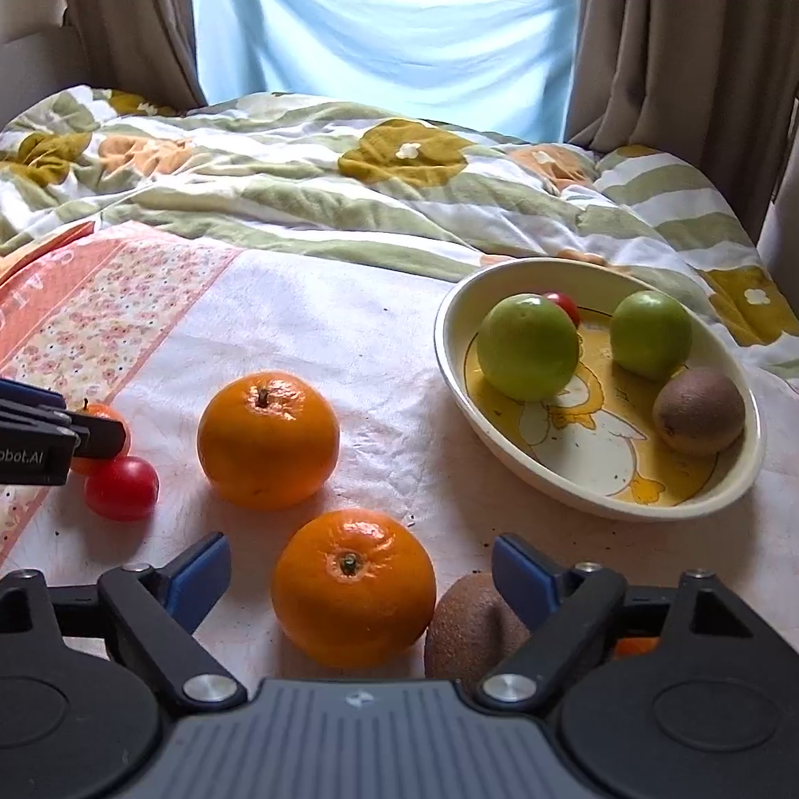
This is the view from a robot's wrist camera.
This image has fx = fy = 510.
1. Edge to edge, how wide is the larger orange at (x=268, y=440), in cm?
6.0 centimeters
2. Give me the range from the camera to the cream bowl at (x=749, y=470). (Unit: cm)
19.5 centimeters
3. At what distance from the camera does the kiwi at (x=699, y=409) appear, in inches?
8.5 inches
